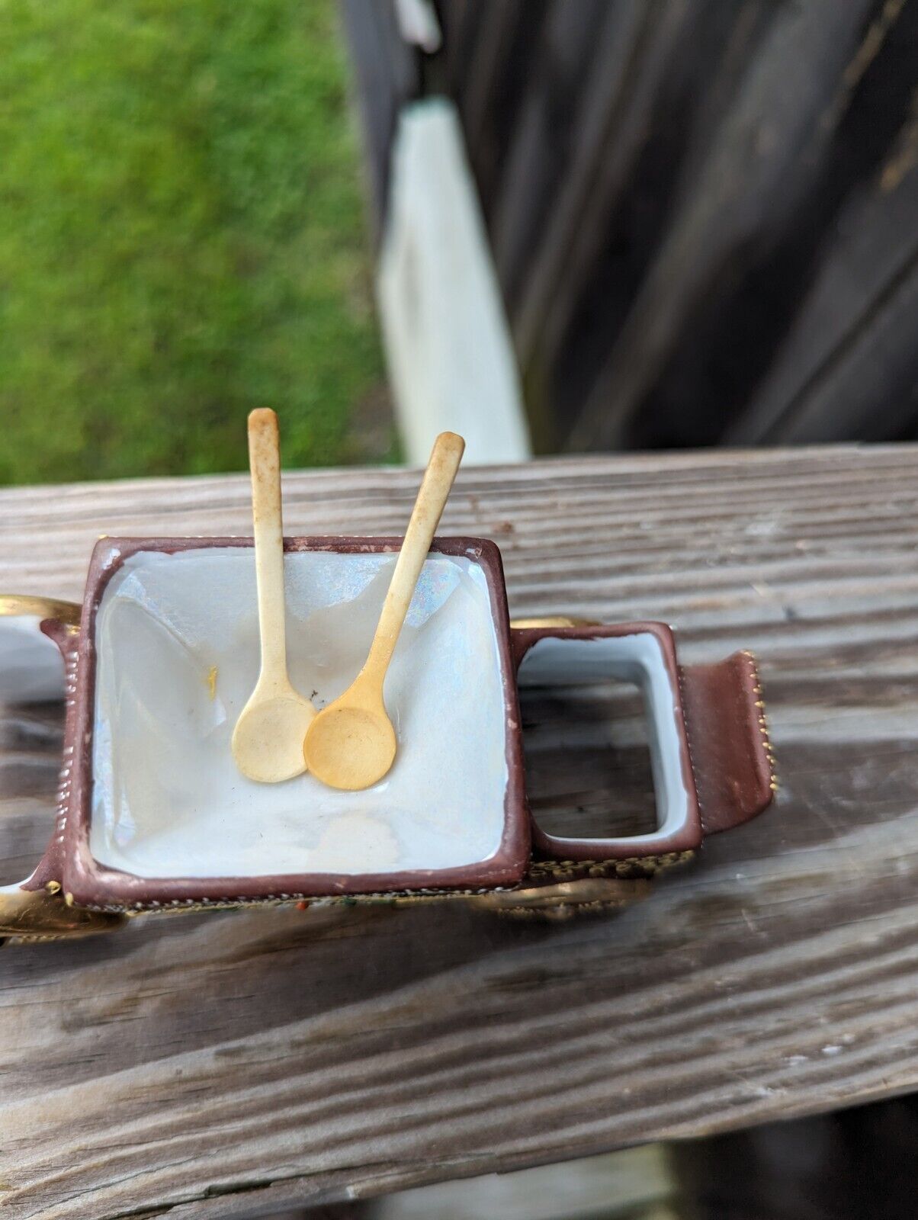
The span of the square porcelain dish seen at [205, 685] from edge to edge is 7.2 centimetres.
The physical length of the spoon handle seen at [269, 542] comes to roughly 4.3 centimetres.
